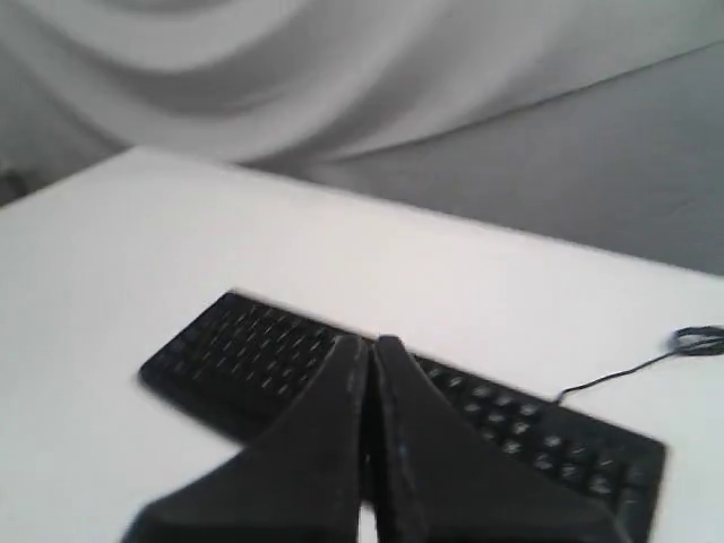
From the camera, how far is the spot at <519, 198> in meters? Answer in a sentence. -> From the look of it, the spot at <519, 198> is 1.157m from the camera.
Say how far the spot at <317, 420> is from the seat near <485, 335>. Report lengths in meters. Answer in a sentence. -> I'd need a view that shows the seat, and this one doesn't.
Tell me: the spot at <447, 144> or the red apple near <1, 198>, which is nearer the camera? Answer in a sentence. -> I can't tell, because I don't see any red apple.
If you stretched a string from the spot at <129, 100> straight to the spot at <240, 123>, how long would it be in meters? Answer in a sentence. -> From the spot at <129, 100> to the spot at <240, 123> it is 0.300m.
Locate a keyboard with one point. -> <243, 351>
